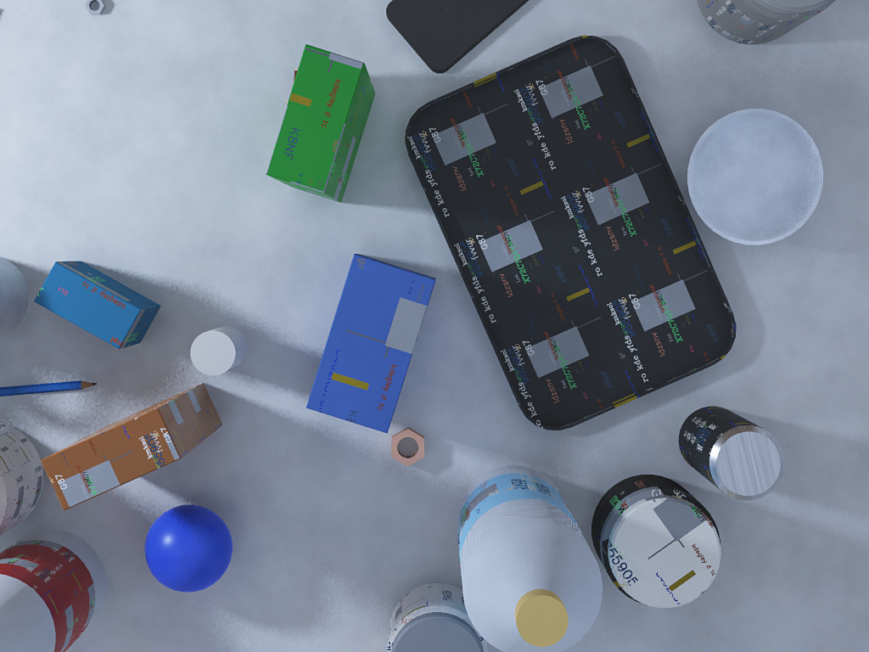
Between the tray at (570,233) and the cylinder at (218,351), what's the distance (cm)? A rough figure will do. Say it as you would aloud.

Twenty-nine centimetres

Depth reading at the jar at (656,541) (cm)? A rough figure will do. Say it as you would aloud.

One hundred four centimetres

Estimate the distance that separates the nut at (400,456) and the jar at (656,541). Give it in cm. A rough figure will do. Say it as you would aloud.

Twenty-one centimetres

In this picture, how far from the camera is the nut at (400,456) (cm)? A rough figure will do. Say it as you would aloud.

One hundred twelve centimetres

Please determine how far apart the surface at (716,300) and the surface at (468,97) are. Give it in cm. A rough figure will do. Say it as you would aloud.

Twenty-five centimetres

What's the depth to the surface at (468,97) (cm)? A rough figure will do. Say it as you would aloud.

One hundred eleven centimetres

Compute the depth of the cylinder at (218,351) in camera coordinates. Give it in cm. A rough figure will do. Say it as you would aloud.

One hundred six centimetres

What's the distance from my viewpoint to the surface at (270,47) (cm)? A rough figure will do. Say it as you would aloud.

One hundred eleven centimetres

